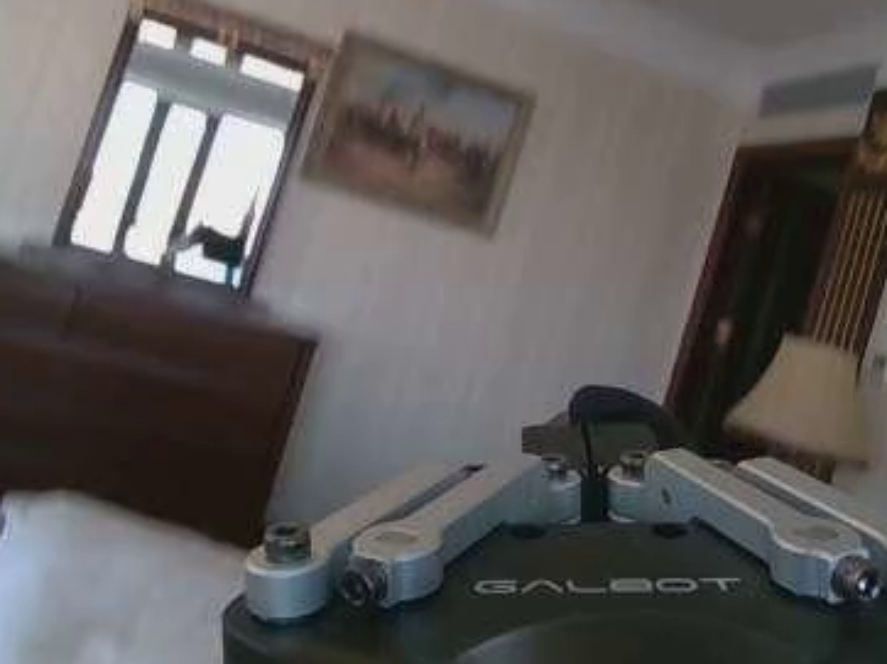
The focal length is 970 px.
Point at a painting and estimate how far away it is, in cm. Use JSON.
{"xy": [417, 128], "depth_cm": 373.6}
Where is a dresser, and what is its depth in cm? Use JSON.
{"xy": [82, 376], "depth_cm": 295.2}
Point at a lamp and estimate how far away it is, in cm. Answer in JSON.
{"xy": [800, 395], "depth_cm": 275.5}
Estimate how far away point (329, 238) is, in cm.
365.0
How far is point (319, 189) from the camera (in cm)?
363.4
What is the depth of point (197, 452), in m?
3.07
